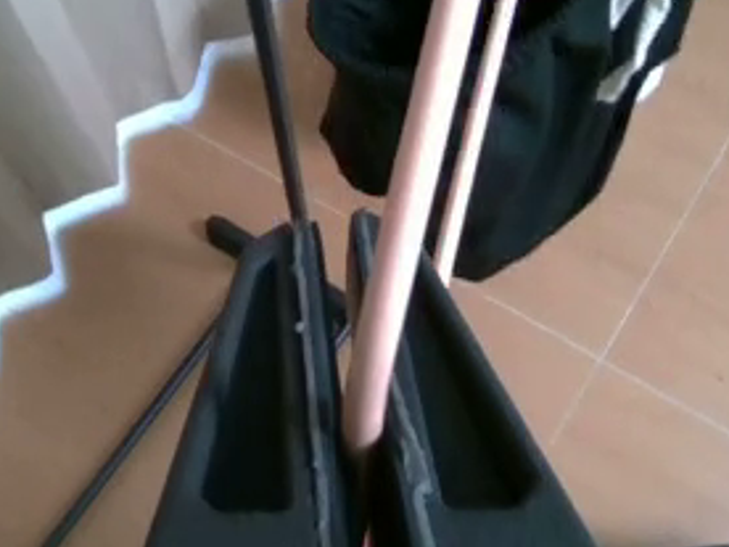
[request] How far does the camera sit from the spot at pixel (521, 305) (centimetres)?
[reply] 132.3
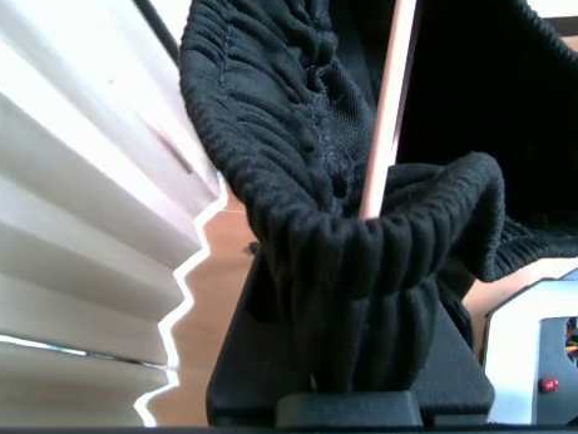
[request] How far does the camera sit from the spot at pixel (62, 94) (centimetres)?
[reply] 91.0
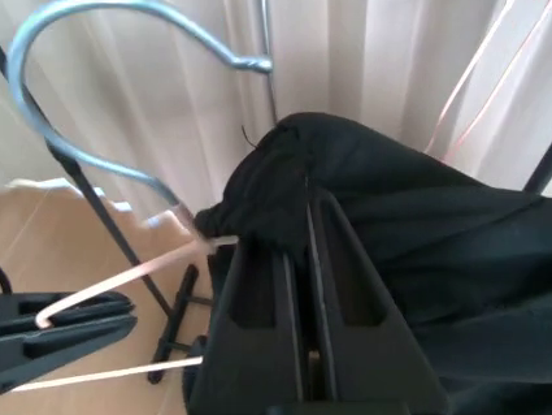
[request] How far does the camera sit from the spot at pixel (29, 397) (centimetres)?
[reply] 124.8
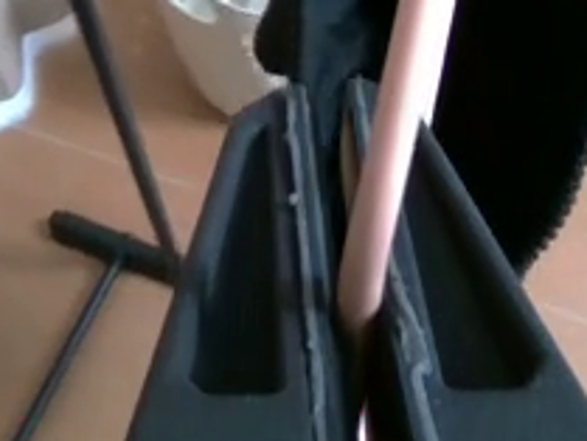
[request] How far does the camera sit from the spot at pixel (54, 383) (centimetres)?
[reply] 122.8
